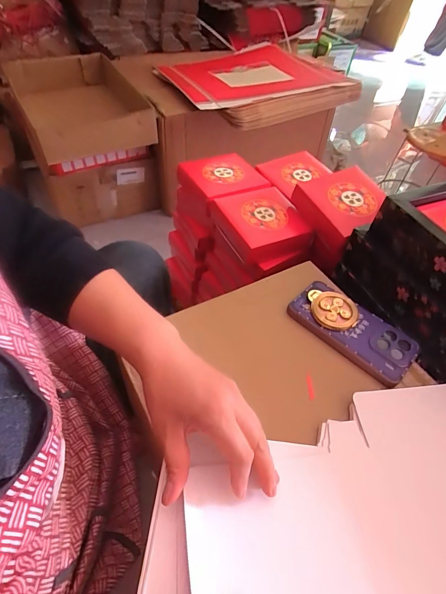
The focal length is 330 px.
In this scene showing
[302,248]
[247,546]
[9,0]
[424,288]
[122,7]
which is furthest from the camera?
[122,7]

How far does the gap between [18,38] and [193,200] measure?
995 mm

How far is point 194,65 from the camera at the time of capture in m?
1.392

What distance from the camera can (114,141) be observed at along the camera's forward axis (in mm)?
963

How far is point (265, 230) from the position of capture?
20.80 inches

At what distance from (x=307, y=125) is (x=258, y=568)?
3.908ft

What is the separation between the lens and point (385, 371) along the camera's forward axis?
0.376 metres

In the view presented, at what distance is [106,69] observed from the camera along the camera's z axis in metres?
1.110

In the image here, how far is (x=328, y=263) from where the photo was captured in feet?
1.802

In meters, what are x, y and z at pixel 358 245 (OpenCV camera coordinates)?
(0.198, -0.074, 0.484)

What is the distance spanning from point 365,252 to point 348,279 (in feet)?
0.157

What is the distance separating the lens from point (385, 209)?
0.446 metres

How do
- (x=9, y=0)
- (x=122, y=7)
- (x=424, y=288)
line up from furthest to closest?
(x=122, y=7) > (x=9, y=0) > (x=424, y=288)

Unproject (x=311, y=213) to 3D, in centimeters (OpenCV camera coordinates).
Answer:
(14.7, -13.9, 55.4)

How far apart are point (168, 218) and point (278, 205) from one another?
696 millimetres

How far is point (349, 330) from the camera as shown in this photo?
40.4 centimetres

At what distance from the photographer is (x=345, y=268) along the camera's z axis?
50.7cm

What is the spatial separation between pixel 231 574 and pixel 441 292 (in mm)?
372

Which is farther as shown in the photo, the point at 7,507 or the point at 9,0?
the point at 9,0

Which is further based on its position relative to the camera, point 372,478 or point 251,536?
point 372,478

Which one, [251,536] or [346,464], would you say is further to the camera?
[346,464]

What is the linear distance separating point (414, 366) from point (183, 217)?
0.513 meters

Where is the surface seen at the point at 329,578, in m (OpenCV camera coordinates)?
(0.083, 0.221, 0.260)
